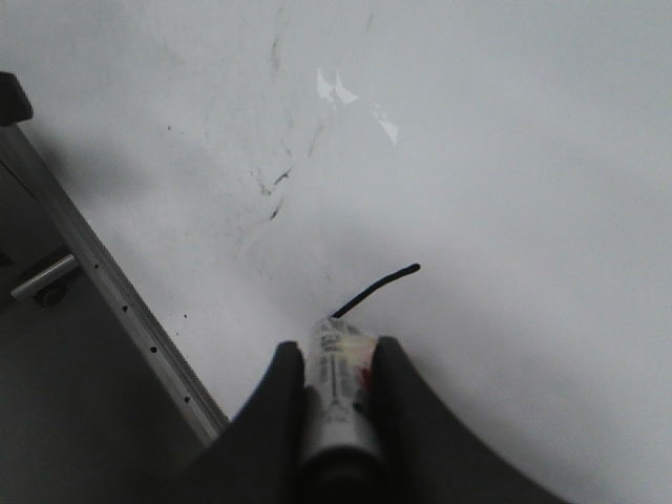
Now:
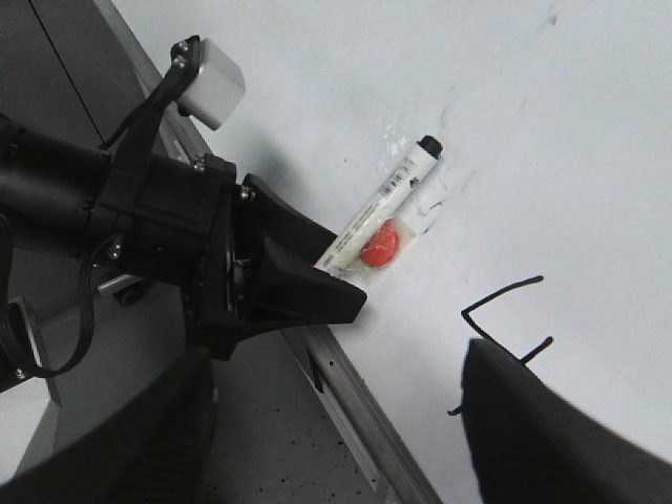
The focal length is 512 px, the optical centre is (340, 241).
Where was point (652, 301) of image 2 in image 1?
[563, 289]
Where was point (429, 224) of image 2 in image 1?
[277, 204]
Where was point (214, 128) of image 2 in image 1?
moved
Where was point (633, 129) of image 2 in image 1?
[516, 38]
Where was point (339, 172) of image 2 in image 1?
[165, 145]
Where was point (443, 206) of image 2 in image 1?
[290, 178]
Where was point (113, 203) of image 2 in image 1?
moved
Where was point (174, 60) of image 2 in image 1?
moved
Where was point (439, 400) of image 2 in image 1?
hidden
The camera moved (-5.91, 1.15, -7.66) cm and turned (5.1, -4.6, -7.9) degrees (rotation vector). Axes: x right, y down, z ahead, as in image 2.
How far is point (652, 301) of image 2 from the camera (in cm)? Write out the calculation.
Same point in image 1: (563, 289)
Lens distortion: small
With the camera's turn undone = (563, 289) rotated by (-5.1, 4.6, 7.9) degrees = (605, 373)
Shift in y = 373 − 301 = 72 px
Pixels from centre = 373 − 241 = 132 px
Depth = (focal length × move down − pixels from centre × move ahead) ÷ shift = (512 × 1.15 − 132 × (-7.66)) ÷ 72 = (588.8 − (-1011.12)) ÷ 72 = 1599.92 ÷ 72 = 22.2 cm
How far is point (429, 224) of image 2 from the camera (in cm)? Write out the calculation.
Same point in image 1: (277, 204)
Lens distortion: small
With the camera's turn undone = (277, 204) rotated by (-5.1, 4.6, 7.9) degrees = (321, 244)
Shift in x = 321 − 429 = -108 px
Pixels from centre = 321 − 340 = -19 px
Depth = (focal length × move right − pixels from centre × move ahead) ÷ shift = (512 × (-5.91) − (-19) × (-7.66)) ÷ (-108) = (-3025.92 − 145.54) ÷ (-108) = -3171.46 ÷ (-108) = 29.4 cm
